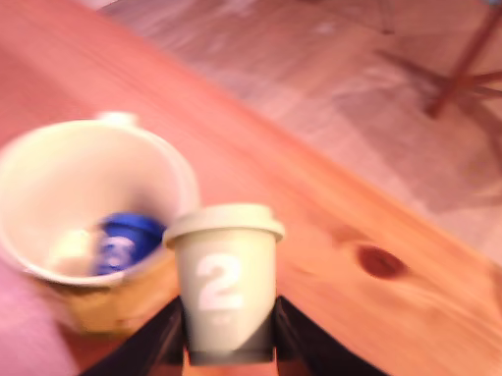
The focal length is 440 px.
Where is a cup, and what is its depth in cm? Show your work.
Location: (224, 243)
Edges: (222, 205), (230, 362)
Size in the image = √((230 - 222)² + (362 - 205)²) = 157 px
Actual size ≈ 4.0 cm
Depth = focal length · actual size / size in the image = 440 · 4.0 / 157 = 11.2 cm
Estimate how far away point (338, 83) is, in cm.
149.8
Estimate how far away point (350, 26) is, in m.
1.694
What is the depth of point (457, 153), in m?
1.372
